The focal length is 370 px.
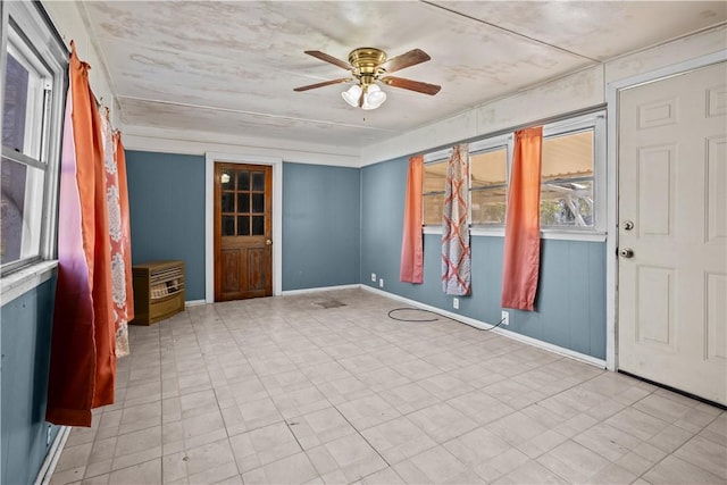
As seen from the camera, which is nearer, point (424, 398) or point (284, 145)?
point (424, 398)

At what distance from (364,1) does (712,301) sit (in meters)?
2.97

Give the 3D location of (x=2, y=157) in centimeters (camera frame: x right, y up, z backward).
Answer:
(-145, 34, -147)

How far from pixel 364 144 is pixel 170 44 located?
3.85 metres

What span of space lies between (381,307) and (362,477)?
11.4ft

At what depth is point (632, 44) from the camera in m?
2.68

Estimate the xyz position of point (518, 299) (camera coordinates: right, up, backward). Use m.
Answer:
(1.56, -0.57, -3.69)

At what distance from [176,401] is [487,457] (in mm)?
2030

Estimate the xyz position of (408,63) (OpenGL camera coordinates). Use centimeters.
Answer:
(30, 121, -246)

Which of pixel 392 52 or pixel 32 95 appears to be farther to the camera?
pixel 392 52

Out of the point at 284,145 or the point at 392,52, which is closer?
the point at 392,52

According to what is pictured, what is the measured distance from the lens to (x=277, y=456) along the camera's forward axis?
1.93 metres

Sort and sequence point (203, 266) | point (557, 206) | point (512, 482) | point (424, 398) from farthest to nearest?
point (203, 266) → point (557, 206) → point (424, 398) → point (512, 482)

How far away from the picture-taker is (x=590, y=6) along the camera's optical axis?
219 cm

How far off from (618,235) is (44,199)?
384 centimetres

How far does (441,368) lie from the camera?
10.0 feet

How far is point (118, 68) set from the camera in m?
3.15

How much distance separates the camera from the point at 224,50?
2.79m

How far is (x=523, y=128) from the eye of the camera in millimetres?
3650

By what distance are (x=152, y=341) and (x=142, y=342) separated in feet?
0.29

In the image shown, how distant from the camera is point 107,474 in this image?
179 cm

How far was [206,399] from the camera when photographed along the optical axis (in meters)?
2.55

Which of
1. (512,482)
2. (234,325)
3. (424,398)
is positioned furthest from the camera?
(234,325)
